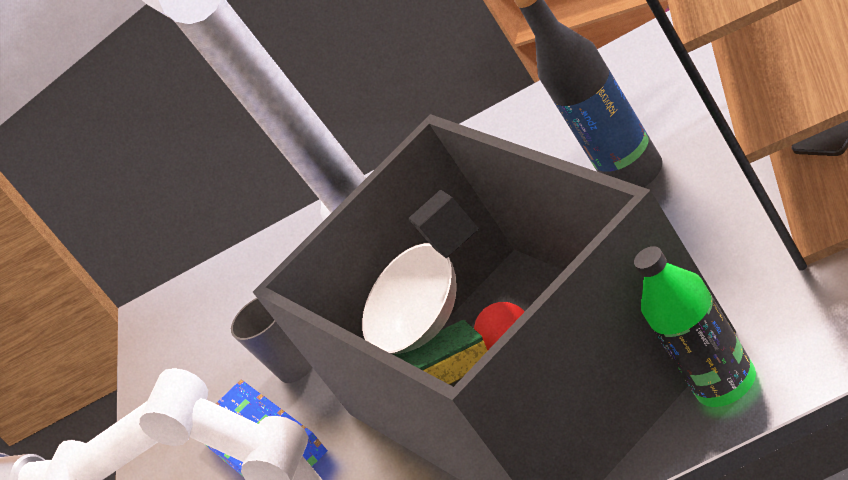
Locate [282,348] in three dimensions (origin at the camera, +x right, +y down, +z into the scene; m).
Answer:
(-0.174, 0.133, 2.438)

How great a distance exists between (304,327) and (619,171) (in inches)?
17.79

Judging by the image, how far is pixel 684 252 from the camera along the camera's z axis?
81.18 inches

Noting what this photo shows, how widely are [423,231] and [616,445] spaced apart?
0.327 meters

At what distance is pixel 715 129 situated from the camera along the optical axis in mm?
2409

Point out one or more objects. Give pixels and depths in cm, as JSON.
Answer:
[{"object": "bottle", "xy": [693, 331], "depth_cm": 200.1}, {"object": "bowl", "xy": [410, 300], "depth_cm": 230.4}]

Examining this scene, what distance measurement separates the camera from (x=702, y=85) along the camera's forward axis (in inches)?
78.75

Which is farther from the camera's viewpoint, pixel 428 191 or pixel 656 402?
pixel 428 191

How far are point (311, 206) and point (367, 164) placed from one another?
127.6cm

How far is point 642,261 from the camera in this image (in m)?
1.983

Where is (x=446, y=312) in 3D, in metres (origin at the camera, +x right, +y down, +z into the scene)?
(0.025, 0.081, 2.208)

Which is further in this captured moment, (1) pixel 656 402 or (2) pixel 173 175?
(2) pixel 173 175

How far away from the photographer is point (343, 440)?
2.345 meters

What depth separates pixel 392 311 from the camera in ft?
7.559

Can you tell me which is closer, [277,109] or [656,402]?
[656,402]

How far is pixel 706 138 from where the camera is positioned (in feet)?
7.892

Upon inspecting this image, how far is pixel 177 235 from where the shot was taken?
4205mm

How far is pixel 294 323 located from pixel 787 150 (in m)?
0.603
